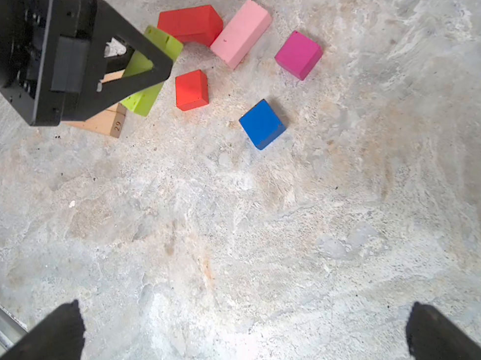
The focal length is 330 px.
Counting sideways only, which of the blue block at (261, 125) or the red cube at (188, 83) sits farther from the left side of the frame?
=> The blue block
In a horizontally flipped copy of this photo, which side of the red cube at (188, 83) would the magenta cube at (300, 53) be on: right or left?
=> Left
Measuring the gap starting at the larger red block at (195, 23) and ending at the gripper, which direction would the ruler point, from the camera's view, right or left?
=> Right
